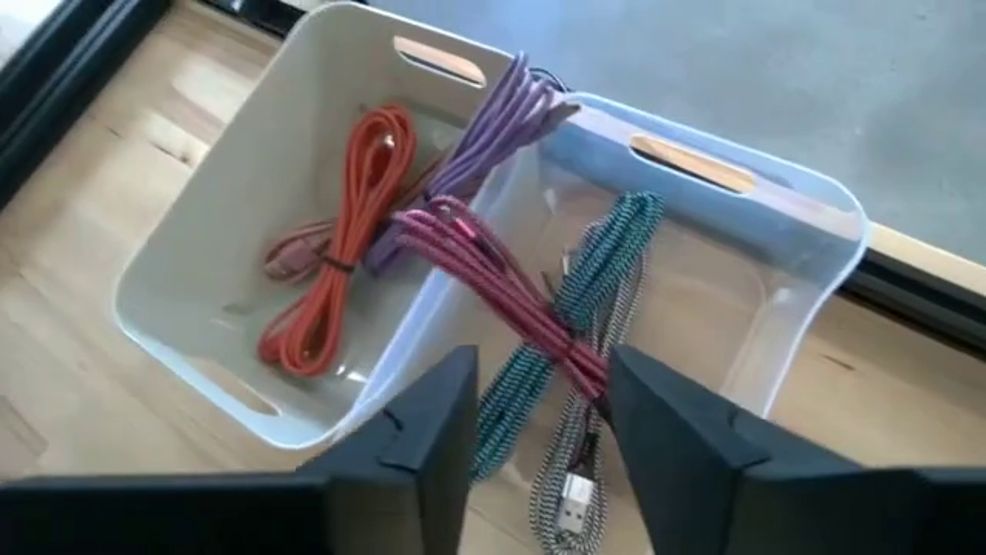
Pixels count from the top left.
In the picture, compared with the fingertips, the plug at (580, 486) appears lower.
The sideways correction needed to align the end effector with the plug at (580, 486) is 2.3 centimetres right.
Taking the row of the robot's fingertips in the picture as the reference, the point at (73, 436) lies below it.
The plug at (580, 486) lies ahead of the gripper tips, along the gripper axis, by 7.5 centimetres.
